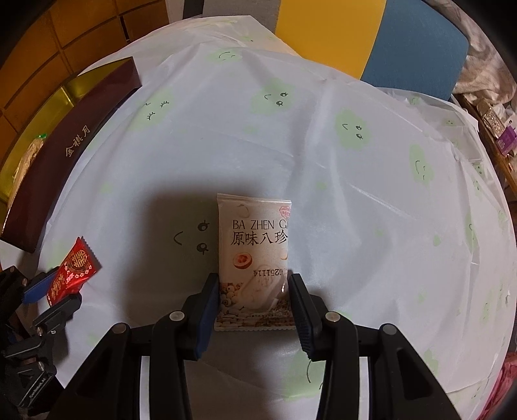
> Looking at the picture, what's the actual width of the white nut packet? (Unit: centimeters)
3.8 centimetres
> What's the depth to the white nut packet? (Unit: centimeters)
11.4 centimetres
